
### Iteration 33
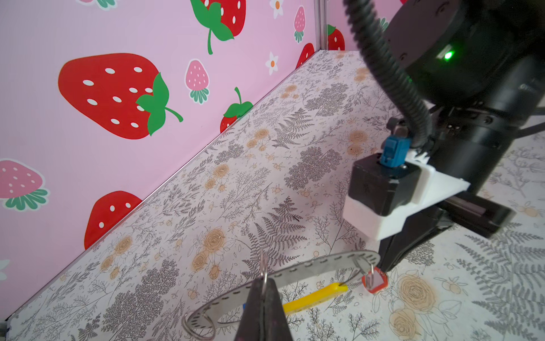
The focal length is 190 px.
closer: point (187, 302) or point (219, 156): point (187, 302)
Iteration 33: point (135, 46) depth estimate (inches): 16

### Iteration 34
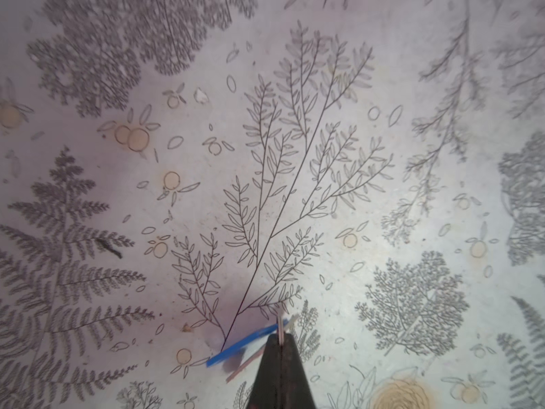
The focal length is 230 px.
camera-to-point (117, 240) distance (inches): 5
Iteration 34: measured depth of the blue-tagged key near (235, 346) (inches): 5
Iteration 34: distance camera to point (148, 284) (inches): 5
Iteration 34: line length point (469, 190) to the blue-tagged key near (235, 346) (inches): 6
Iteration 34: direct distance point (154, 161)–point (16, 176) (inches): 3
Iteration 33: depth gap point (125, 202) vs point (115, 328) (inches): 7
